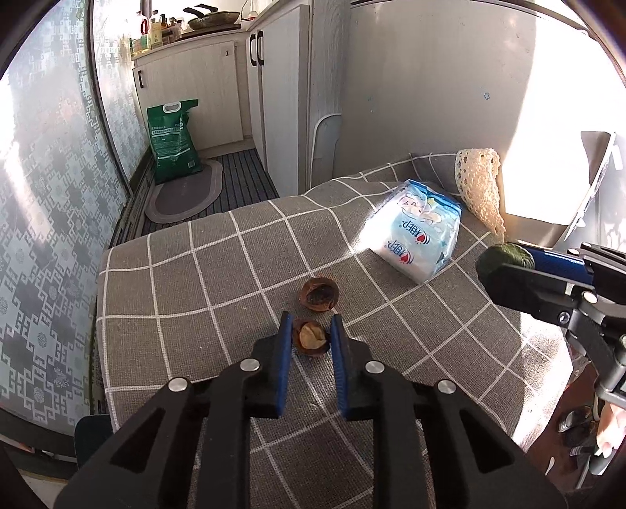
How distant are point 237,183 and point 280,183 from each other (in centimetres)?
36.8

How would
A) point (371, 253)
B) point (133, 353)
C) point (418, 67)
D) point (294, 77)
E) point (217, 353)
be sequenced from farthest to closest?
point (294, 77) → point (418, 67) → point (371, 253) → point (217, 353) → point (133, 353)

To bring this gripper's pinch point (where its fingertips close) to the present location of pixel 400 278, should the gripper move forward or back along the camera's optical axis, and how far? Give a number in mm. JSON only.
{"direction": "forward", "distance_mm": 20}

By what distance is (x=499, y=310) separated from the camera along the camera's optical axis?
126mm

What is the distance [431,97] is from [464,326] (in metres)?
0.229

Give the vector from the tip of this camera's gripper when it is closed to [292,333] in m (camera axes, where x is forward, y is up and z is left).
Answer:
(-0.018, -0.001, 0.008)

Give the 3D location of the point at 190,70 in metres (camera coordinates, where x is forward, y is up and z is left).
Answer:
(0.793, 0.929, 0.591)

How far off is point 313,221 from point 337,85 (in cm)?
37.3

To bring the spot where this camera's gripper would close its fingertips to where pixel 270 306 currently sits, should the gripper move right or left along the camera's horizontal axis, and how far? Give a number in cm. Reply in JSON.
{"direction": "left", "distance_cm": 2.3}

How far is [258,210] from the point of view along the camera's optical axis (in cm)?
17.0

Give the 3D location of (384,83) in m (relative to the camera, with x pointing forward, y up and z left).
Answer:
(0.252, 0.239, -0.101)

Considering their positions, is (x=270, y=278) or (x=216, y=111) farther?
(x=216, y=111)

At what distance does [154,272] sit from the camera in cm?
13.2

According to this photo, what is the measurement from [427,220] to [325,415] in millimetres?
135

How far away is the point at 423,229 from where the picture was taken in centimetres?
14.4

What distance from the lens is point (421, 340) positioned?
0.401 ft

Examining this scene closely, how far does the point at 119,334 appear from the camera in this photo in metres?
0.089

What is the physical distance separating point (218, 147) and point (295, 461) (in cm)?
142.8

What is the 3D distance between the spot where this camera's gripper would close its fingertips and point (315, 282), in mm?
22

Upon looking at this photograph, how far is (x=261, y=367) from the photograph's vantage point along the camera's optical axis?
7.8 cm

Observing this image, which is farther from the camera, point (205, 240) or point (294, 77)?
point (294, 77)

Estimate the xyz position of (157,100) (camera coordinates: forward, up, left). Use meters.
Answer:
(0.836, 0.806, 0.777)

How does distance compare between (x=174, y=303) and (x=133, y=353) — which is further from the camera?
(x=174, y=303)

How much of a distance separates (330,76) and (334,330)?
0.455m

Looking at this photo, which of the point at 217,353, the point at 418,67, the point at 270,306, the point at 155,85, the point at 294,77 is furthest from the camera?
the point at 155,85

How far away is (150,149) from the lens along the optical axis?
1.106 metres

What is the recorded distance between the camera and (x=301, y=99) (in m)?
0.400
